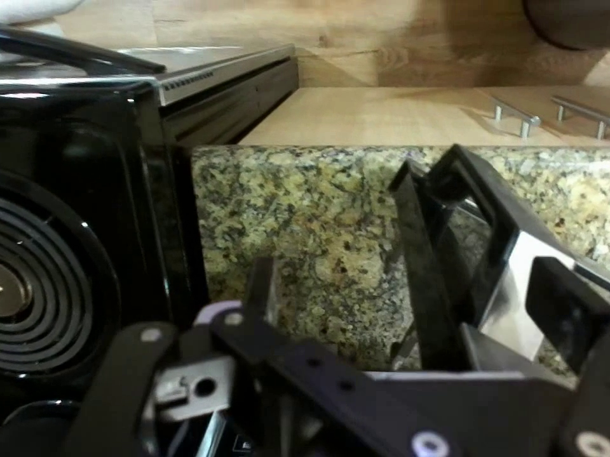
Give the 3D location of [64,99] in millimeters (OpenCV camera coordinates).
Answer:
(-182, -98, 359)

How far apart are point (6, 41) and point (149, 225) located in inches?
7.72

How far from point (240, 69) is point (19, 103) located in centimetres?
33.5

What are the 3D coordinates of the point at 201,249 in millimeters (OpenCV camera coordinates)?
(-109, 22, 496)

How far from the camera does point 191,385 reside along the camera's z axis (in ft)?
0.371

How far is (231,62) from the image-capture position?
60.9 centimetres

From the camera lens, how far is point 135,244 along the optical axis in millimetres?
404

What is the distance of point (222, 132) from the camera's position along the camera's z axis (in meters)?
0.556

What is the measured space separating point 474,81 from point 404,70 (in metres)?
0.181

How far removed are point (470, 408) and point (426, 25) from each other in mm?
1217

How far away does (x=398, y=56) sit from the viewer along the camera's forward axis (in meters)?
1.180

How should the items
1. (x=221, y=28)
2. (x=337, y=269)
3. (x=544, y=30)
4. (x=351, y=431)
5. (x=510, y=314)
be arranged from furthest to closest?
(x=221, y=28), (x=544, y=30), (x=337, y=269), (x=510, y=314), (x=351, y=431)

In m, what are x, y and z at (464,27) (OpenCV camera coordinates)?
(0.394, -0.496, 1.139)

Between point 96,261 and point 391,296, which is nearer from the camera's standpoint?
point 96,261

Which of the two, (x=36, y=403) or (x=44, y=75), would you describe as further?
(x=36, y=403)

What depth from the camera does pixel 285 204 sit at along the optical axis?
0.437 meters

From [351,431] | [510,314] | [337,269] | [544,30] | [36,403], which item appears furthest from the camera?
[544,30]

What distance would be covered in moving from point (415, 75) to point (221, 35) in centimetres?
51.0

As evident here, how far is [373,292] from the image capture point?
0.463m

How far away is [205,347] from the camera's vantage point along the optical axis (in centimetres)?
11.3

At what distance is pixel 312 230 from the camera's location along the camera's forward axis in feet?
1.457

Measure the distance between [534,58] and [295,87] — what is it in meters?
0.600

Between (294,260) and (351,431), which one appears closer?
(351,431)
